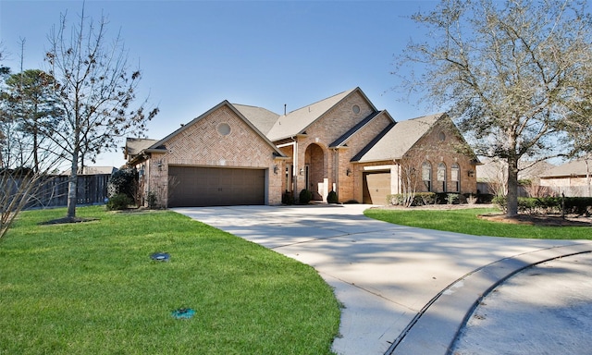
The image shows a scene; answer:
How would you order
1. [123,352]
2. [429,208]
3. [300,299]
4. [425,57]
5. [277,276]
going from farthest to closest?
[429,208], [425,57], [277,276], [300,299], [123,352]

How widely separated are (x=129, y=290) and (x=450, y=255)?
5457mm

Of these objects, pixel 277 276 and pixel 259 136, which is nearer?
pixel 277 276

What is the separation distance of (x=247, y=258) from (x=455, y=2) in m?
12.0

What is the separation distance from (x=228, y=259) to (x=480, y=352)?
3.66 metres

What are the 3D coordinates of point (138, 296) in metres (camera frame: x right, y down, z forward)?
(-1.75, 1.32, 3.59)

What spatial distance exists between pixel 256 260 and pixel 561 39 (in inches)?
466

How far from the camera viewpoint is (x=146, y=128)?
1244cm

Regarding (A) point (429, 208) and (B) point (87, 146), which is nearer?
(B) point (87, 146)

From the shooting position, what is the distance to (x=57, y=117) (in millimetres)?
11758

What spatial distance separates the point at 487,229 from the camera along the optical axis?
9.62m

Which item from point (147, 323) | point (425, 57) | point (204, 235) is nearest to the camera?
point (147, 323)

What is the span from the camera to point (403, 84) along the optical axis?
13156 millimetres

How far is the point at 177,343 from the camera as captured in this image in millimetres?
2566

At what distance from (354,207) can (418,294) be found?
14.7 m

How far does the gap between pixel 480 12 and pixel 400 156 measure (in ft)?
29.9

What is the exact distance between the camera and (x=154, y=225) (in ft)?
29.9

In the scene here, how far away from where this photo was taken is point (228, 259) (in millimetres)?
5266

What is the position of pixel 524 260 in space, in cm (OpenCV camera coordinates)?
(421, 153, 598)

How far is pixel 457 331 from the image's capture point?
311cm

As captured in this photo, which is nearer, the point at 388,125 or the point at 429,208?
the point at 429,208

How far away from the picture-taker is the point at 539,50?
10.4 metres

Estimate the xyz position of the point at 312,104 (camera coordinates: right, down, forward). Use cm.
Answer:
(129, -577, 2572)
